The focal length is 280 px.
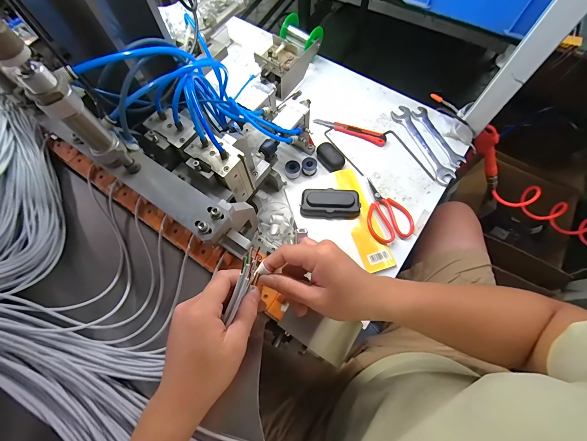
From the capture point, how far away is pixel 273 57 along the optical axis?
21.77 inches

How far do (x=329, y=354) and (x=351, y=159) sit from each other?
1.216ft

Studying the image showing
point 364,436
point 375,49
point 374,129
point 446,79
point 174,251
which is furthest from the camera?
point 375,49

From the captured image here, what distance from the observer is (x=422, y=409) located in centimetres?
28.9

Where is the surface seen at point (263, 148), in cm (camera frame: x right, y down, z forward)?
(-5.1, -12.1, 46.5)

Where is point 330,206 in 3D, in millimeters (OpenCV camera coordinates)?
(66, -26, 496)

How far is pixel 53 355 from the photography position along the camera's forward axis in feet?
0.956

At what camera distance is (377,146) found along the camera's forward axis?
1.864 feet

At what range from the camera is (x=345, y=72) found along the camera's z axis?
64.0 cm

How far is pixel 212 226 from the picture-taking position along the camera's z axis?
0.969ft

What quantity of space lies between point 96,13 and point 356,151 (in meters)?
0.450

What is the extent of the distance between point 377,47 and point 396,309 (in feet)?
4.136

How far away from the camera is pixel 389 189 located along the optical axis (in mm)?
535

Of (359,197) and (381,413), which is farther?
(359,197)

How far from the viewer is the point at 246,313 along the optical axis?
0.272 meters

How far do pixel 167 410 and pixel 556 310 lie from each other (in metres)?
0.413

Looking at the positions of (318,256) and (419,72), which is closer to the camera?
(318,256)

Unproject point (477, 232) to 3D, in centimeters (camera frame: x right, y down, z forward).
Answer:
(40.9, 2.7, 61.7)

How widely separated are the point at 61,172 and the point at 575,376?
66.9cm

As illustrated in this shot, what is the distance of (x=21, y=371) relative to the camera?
269 millimetres

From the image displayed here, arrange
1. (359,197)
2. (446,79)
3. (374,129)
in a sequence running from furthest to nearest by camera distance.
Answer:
(446,79), (374,129), (359,197)

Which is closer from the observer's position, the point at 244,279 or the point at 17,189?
the point at 244,279
